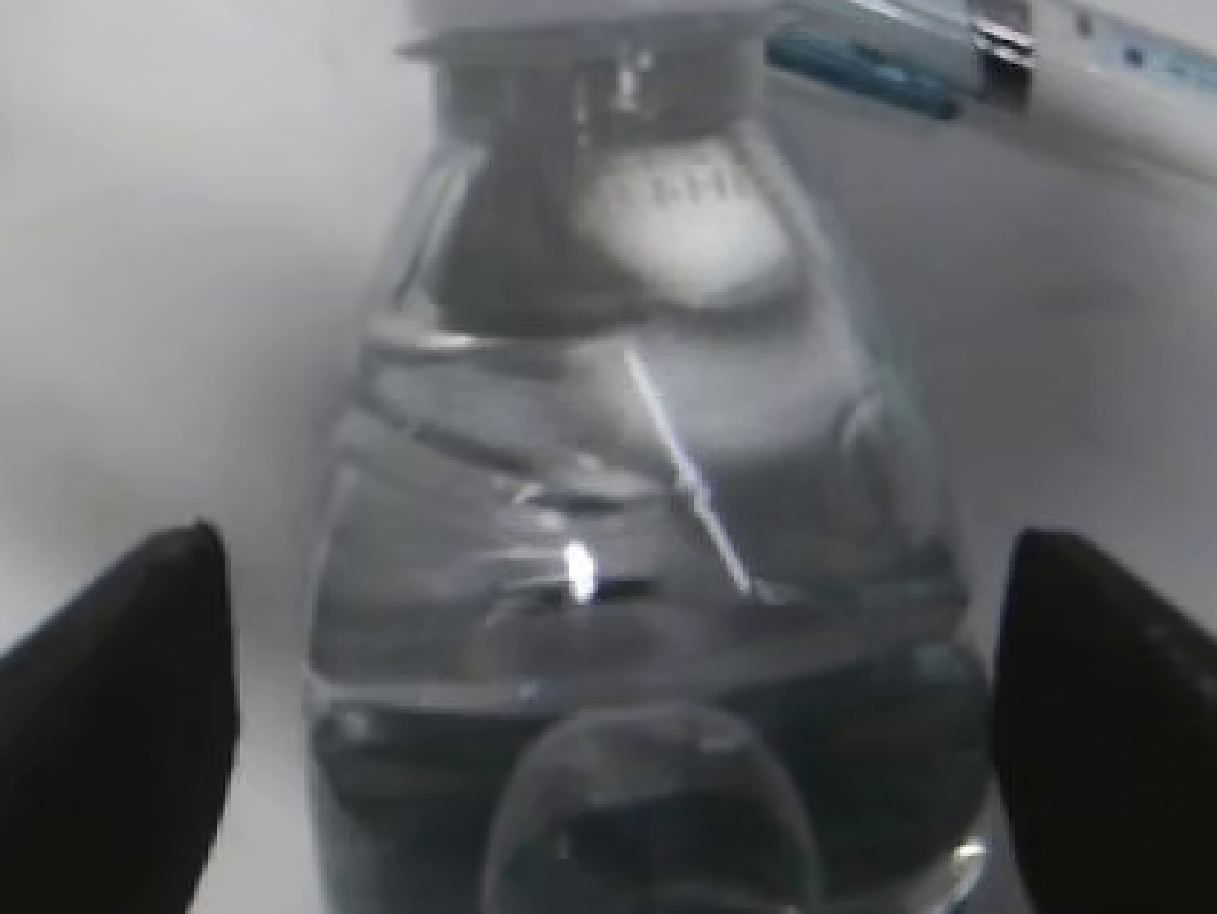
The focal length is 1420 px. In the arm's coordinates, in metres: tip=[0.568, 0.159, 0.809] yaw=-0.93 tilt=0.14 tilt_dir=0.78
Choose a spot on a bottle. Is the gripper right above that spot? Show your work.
Bottle: at (588, 417)
Spot straight below the gripper: (611, 634)
Gap right in the picture ≈ -0.003 m
Gap up in the picture ≈ 0.015 m
Picture right, in the arm's axes = (cos(yaw), sin(yaw)) = (cos(-0.93), sin(-0.93)) = (0.598, -0.802)
Picture up, in the arm's axes = (-sin(yaw), cos(yaw)) = (0.802, 0.598)
Move = gap right × picture right + gap up × picture up = -0.003 × (0.598, -0.802) + 0.015 × (0.802, 0.598) = (0.010, 0.011) m
New position = tip + move = (0.568, 0.159) + (0.010, 0.011) = (0.578, 0.170) m
Distance to move = √(0.010² + 0.011²) = 0.015 m
Lined up (within 0.02 m)? 0.015 < 0.02, so yes
